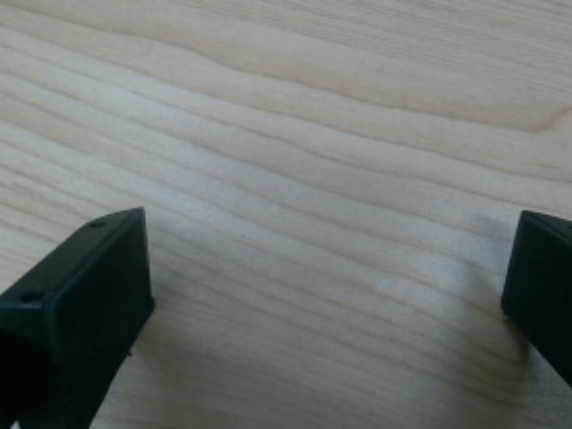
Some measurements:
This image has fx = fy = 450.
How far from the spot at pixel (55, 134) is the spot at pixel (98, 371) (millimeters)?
About 78 mm apart.

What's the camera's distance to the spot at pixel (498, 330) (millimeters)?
About 106 mm from the camera.

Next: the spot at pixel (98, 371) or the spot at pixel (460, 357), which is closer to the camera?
The spot at pixel (98, 371), by the look of it.

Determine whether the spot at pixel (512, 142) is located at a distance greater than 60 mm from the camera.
Yes

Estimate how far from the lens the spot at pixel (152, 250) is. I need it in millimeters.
Estimated at 112 mm.

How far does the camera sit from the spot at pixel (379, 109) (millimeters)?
I'd estimate 128 mm.

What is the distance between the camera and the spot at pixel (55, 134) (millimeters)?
Maybe 124 mm.

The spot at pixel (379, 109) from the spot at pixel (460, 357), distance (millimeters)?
roughly 69 mm

